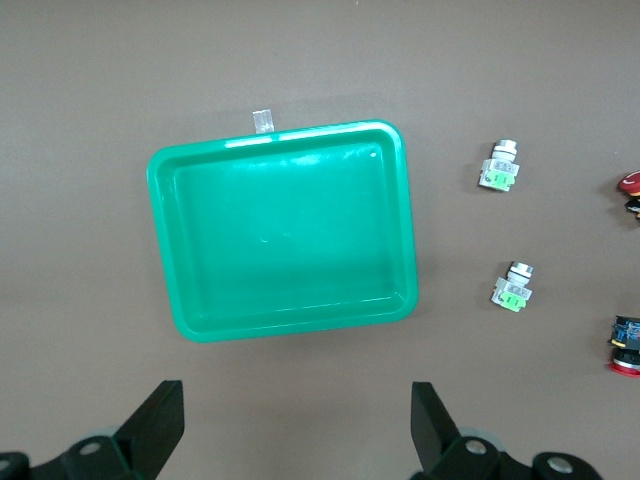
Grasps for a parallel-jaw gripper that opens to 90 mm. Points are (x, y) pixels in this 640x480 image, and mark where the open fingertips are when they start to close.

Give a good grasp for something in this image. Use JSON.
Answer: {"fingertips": [[475, 159], [519, 170]]}

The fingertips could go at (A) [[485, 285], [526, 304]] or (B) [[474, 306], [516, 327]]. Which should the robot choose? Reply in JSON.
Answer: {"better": "A", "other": "misses"}

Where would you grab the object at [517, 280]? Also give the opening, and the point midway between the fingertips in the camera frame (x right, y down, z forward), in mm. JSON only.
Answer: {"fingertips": [[493, 310], [530, 258]], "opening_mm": 87, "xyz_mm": [262, 56, 535]}

